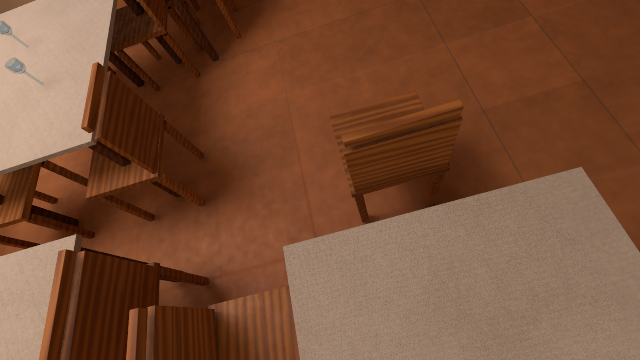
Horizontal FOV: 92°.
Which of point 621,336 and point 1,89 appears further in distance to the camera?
point 1,89

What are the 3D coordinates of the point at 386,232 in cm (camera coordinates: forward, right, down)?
(98.0, 21.1, 16.7)

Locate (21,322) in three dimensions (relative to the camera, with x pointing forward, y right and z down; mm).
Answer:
(1131, -1094, 522)

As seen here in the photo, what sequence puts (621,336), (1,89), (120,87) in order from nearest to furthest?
1. (621,336)
2. (120,87)
3. (1,89)

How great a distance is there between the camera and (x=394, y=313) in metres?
0.88

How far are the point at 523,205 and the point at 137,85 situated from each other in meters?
2.98

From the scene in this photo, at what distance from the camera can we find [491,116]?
1.90 metres

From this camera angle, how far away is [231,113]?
7.776 feet

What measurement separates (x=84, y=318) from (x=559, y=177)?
62.55 inches

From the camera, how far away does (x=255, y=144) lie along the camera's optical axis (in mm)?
2200

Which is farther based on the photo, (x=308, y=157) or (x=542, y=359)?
(x=308, y=157)

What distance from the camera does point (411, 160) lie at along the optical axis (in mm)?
1185

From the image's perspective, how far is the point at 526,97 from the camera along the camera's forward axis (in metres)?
1.90

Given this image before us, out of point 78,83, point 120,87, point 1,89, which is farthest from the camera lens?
point 1,89

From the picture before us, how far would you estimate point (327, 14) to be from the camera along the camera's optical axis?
2.59 m

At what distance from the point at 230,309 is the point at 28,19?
2.40 metres

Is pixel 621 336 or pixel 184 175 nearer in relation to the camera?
pixel 621 336

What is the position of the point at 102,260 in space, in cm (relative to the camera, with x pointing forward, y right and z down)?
(116.3, -82.0, 30.3)

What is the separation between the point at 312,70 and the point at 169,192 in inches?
53.58

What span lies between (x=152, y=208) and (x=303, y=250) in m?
1.61

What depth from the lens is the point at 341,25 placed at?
2.50m

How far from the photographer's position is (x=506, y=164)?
175.8 centimetres

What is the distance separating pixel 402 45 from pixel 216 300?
7.021ft
